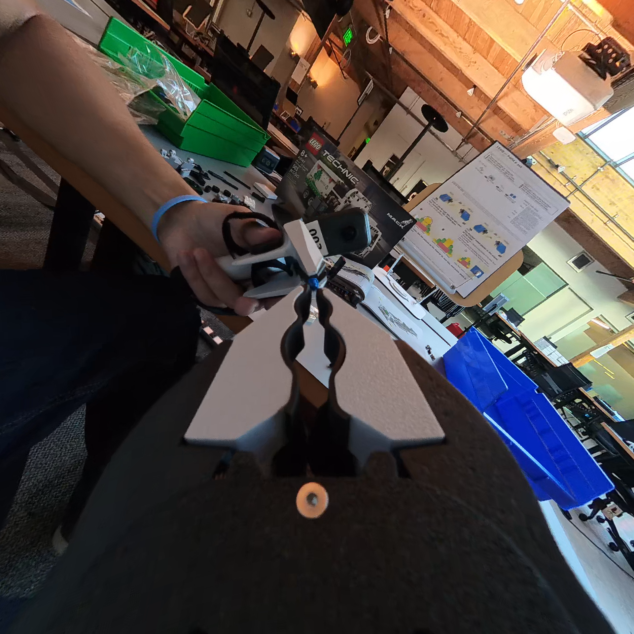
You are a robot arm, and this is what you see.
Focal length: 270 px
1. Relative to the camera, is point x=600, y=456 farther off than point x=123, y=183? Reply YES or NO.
YES.
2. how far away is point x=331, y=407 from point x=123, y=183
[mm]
About 321 mm apart.
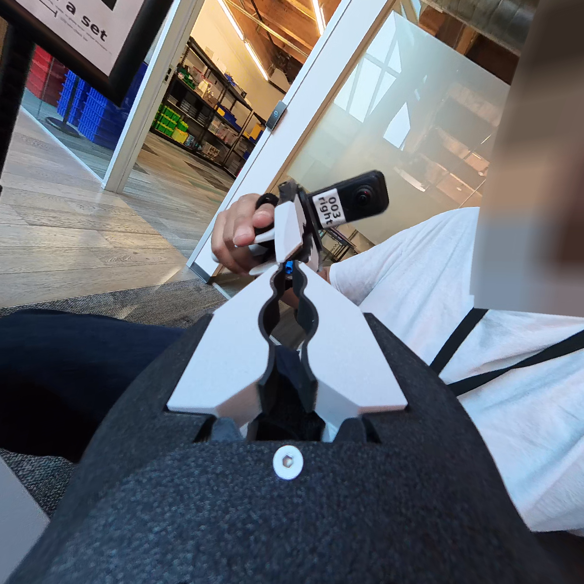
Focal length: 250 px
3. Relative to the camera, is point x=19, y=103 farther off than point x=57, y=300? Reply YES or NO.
NO.
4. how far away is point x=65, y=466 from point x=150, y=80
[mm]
About 2173 mm apart.
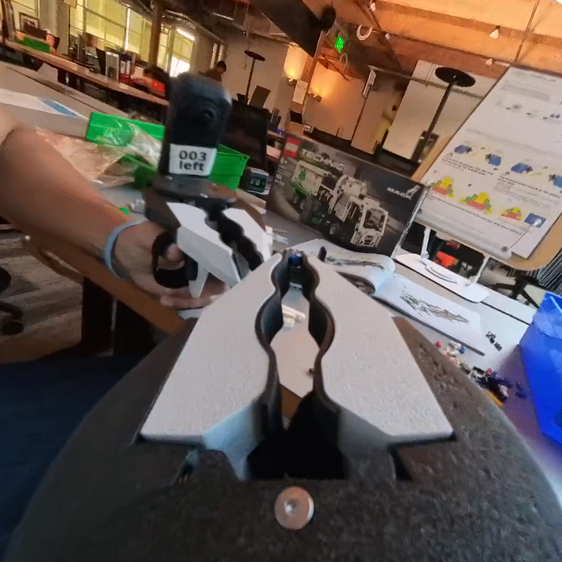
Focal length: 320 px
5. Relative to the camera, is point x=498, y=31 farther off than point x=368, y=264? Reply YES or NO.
YES.
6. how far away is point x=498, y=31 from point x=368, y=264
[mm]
About 6519 mm apart.
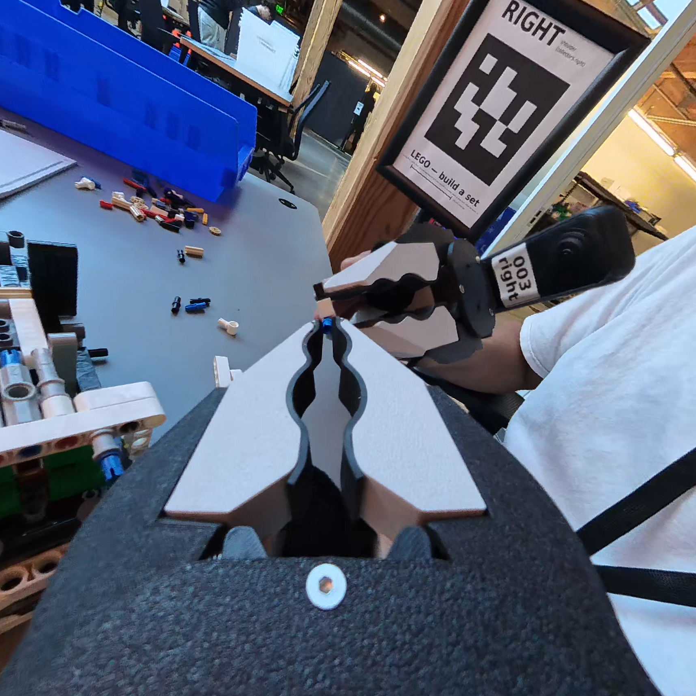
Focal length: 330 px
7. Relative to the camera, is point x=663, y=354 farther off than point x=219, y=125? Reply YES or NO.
NO.
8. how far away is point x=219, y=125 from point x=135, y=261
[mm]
About 212 mm apart.
